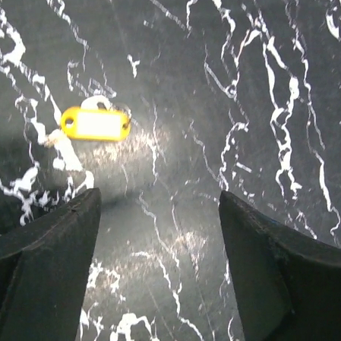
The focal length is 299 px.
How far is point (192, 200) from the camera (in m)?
0.244
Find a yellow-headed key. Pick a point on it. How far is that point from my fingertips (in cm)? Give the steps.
Where the fingertips would meet: pixel (159, 197), depth ≈ 14.9 cm
Yellow-headed key: pixel (94, 123), depth ≈ 20.9 cm
Forward = object depth − fingertip depth = 20.9 − 14.9 = 6.0 cm
Right of the fingertips ≈ -4.6 cm
Down from the fingertips ≈ -4.5 cm
Total distance = √(forward² + right² + down²) = √(6.0² + (-4.6)² + (-4.5)²) = 8.8 cm
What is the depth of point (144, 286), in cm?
22.7
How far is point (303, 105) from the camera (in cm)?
29.0
